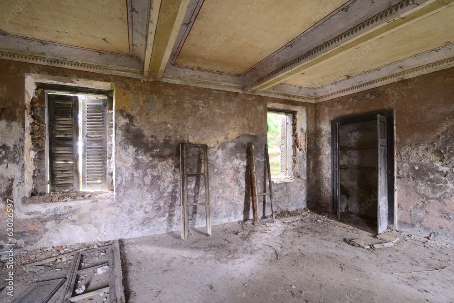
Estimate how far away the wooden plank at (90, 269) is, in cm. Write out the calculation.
Edge pixels: (76, 273), (108, 264)
True size ≈ 36.9 cm
Apparent size = √((108 − 76)² + (273 − 264)²) = 33 px
Focal length ≈ 200 px
Depth = focal length × true size / apparent size = 200 × 36.9 / 33 = 223.6 cm
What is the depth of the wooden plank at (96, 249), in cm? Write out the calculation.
Edge pixels: (81, 253), (111, 245)
True size ≈ 41.5 cm
Apparent size = √((111 − 81)² + (253 − 245)²) = 31 px
Depth = focal length × true size / apparent size = 200 × 41.5 / 31 = 267.7 cm
